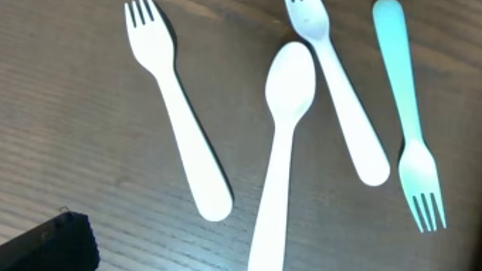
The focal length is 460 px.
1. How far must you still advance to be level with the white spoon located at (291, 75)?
Ignoring sideways offset, the white spoon located at (291, 75) is ahead of the fingertips along the tool axis by 20.9 cm.
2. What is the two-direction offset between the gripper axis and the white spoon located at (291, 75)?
The sideways and vertical offset from the gripper's axis to the white spoon located at (291, 75) is 0.8 cm left and 6.5 cm down.
